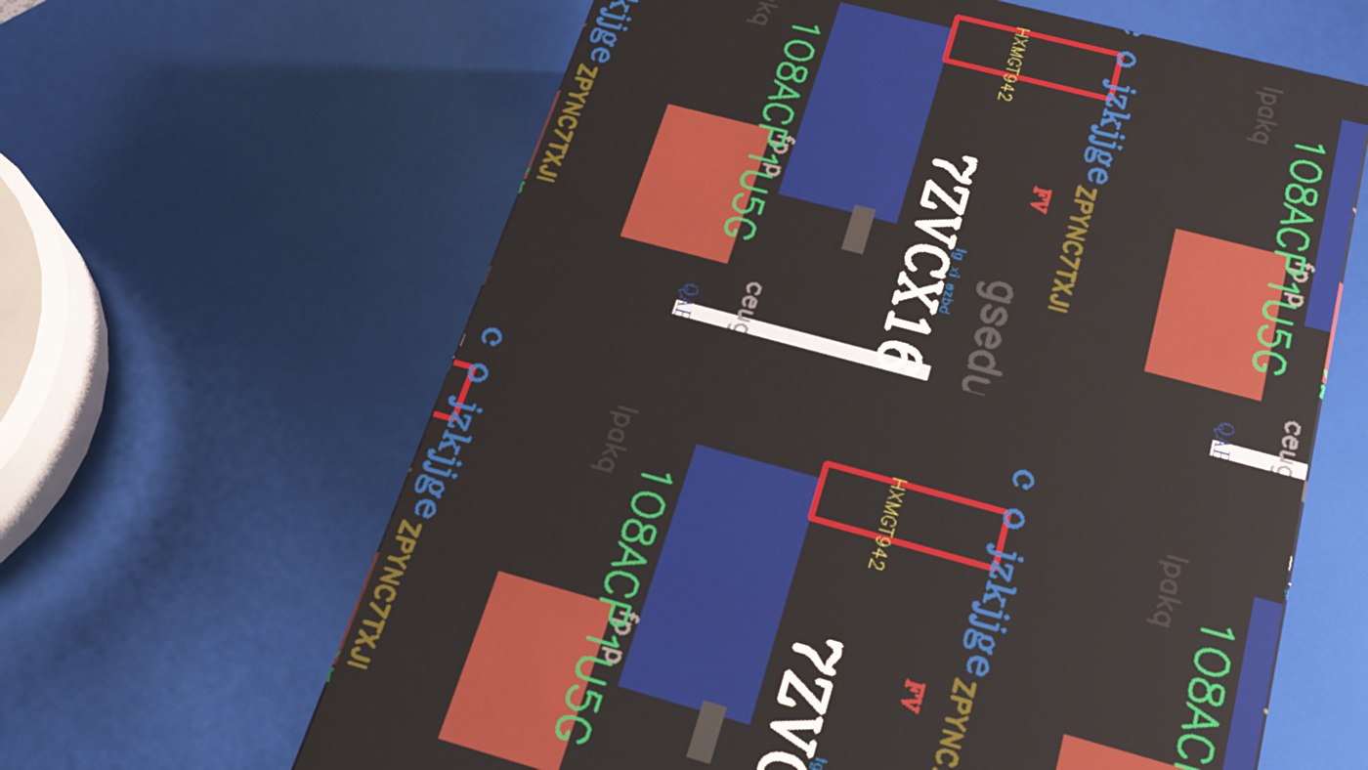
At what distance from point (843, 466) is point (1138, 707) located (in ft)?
0.219

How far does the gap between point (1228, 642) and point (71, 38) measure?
0.310 meters

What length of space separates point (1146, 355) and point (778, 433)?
71 mm

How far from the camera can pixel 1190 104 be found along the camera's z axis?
0.359 meters

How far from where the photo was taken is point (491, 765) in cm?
30.8

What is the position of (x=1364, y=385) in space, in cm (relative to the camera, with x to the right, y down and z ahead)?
(15.2, 0.0, 39.9)

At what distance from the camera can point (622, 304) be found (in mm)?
344

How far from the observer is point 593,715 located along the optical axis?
0.311m

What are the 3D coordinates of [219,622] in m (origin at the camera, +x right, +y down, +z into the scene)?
(-0.099, 0.051, 0.383)

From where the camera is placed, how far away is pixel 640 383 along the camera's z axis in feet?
1.105

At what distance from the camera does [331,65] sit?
1.446 ft

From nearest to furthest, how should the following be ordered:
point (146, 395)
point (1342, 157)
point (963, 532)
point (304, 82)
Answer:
point (963, 532)
point (1342, 157)
point (146, 395)
point (304, 82)

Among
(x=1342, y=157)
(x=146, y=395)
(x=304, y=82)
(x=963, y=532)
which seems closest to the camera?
(x=963, y=532)

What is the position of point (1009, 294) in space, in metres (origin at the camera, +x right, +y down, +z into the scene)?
(0.062, -0.017, 0.342)

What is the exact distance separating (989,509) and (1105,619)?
0.092ft

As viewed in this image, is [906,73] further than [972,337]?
Yes

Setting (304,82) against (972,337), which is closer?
(972,337)

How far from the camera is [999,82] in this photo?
362 mm

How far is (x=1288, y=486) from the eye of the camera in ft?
1.066

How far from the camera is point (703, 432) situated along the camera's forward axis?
332mm

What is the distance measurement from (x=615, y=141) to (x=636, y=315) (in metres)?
0.039

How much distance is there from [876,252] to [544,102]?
0.121 m

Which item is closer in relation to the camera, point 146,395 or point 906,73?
point 906,73
